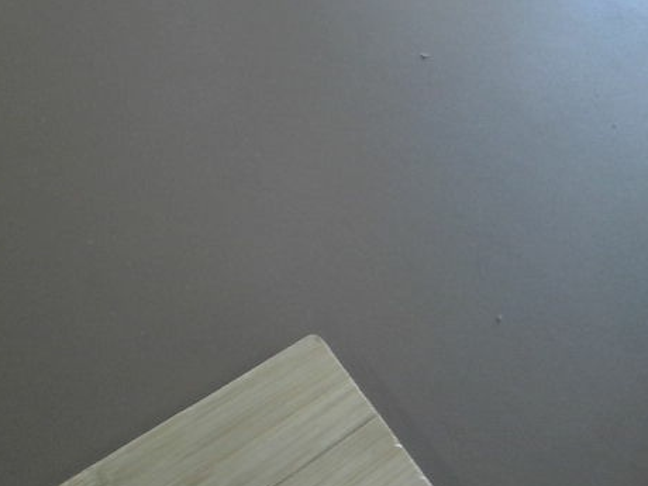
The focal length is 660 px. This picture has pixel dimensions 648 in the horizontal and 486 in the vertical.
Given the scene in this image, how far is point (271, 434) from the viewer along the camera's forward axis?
19.4cm

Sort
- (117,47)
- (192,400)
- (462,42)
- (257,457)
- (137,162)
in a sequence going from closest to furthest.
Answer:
1. (257,457)
2. (192,400)
3. (137,162)
4. (117,47)
5. (462,42)

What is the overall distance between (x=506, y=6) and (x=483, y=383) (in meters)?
0.22

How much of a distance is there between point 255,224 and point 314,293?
0.04 m

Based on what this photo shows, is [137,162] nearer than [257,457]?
No

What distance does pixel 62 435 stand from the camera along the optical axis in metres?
0.20

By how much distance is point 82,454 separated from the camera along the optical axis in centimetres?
19.9

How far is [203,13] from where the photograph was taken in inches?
12.66

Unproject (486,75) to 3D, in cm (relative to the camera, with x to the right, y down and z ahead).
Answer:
(8.0, -8.2, 32.6)

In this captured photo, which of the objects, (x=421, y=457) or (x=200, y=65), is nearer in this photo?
(x=421, y=457)

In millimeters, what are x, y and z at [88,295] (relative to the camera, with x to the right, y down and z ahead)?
(-84, 18, 229)

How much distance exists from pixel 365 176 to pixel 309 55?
76mm

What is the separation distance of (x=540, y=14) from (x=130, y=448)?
0.31 m

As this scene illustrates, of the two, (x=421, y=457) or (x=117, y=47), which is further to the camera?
(x=117, y=47)

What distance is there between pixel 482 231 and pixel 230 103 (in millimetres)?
122

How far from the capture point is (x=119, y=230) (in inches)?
9.68

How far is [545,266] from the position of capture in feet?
0.87

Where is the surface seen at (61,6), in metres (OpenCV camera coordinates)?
(-0.126, -0.113, 0.310)

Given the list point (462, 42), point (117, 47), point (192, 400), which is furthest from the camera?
point (462, 42)

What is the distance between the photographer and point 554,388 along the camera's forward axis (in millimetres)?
236

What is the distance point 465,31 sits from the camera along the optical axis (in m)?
0.34

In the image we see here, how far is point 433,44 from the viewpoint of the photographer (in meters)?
0.33

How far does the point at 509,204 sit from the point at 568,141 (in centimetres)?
5.3
